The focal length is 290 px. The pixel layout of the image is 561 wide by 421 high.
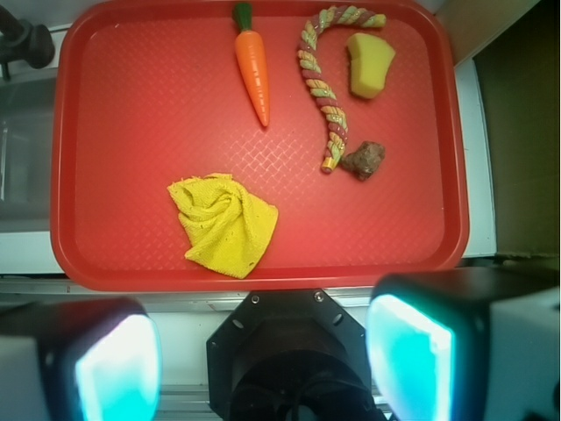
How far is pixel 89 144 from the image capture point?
0.284m

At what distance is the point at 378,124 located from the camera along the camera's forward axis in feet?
0.970

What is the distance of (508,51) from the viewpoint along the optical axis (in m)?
0.262

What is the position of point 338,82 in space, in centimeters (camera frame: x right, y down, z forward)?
(7.5, -13.7, 29.6)

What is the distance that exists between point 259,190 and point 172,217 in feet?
0.295

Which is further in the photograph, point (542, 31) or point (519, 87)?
point (519, 87)

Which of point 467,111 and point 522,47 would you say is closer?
point 522,47

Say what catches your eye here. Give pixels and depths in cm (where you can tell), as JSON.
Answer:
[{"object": "carrot", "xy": [252, 64], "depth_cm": 27.8}, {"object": "yellow cloth", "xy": [223, 224], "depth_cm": 25.9}, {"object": "sponge", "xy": [368, 66], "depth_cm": 26.9}, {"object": "small brown rock", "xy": [365, 158], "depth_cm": 26.9}, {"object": "rope", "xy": [323, 85]}]

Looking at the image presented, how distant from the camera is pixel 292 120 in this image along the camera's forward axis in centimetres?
29.2

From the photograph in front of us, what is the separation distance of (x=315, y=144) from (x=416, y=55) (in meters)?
0.154

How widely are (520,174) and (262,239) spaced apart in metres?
0.266

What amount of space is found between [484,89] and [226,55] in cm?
28.8

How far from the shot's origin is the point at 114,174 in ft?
0.928

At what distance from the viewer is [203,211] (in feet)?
0.881

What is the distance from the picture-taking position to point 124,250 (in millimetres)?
280

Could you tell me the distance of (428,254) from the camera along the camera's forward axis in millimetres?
291

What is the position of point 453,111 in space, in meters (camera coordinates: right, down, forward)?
(0.192, -0.106, 0.285)
